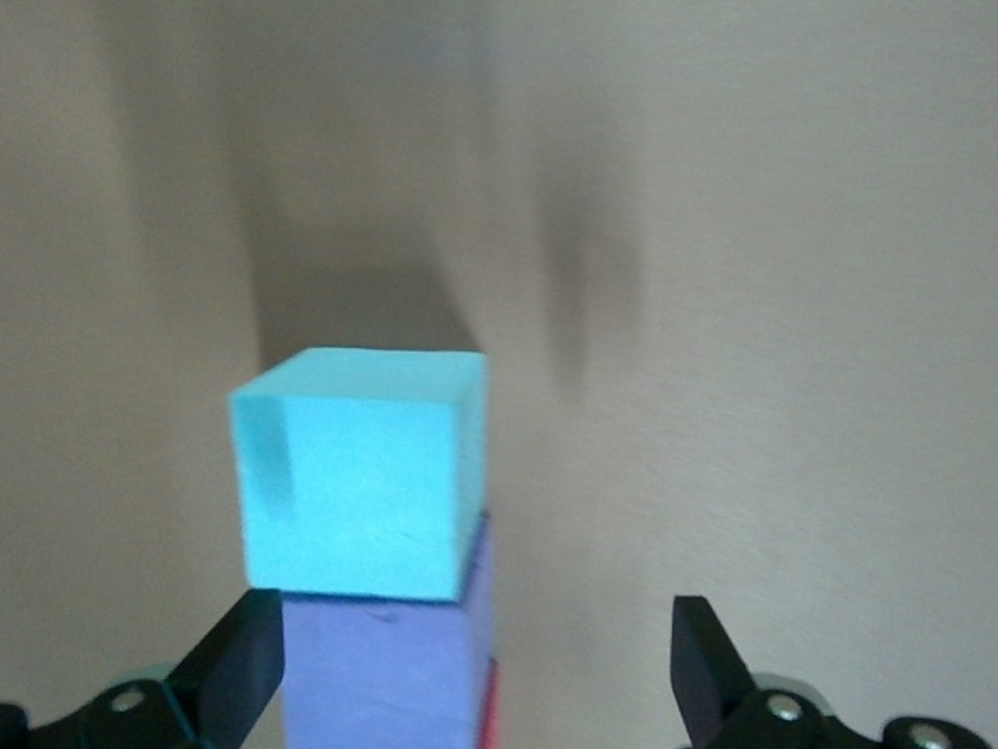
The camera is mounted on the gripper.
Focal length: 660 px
The horizontal and vertical correction to target the light blue block at (367, 470) is 0.030 m left and 0.038 m up.
The along-axis distance from the fingertips to the light blue block at (367, 470) works out to 0.012 m.
